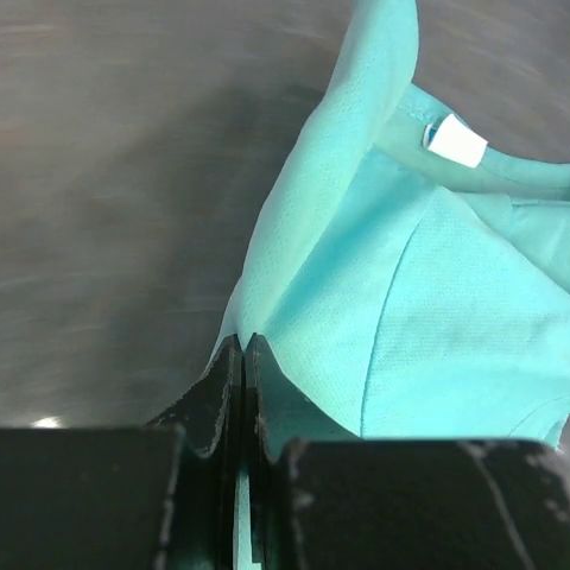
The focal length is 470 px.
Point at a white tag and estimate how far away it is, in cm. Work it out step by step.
Position in the image: (453, 141)
Edges: (447, 159), (462, 124)
Span in pixels = sqrt((462 - 447)^2 + (159 - 124)^2) = 38 px
Physical span: about 1.7 cm
Depth = focal length * physical span / span in pixels = 470 * 1.7 / 38 = 21.0 cm
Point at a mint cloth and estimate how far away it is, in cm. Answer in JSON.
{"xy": [437, 297], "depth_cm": 19.8}
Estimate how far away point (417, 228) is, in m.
0.20
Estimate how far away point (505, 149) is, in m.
0.23
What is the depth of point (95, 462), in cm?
3.2
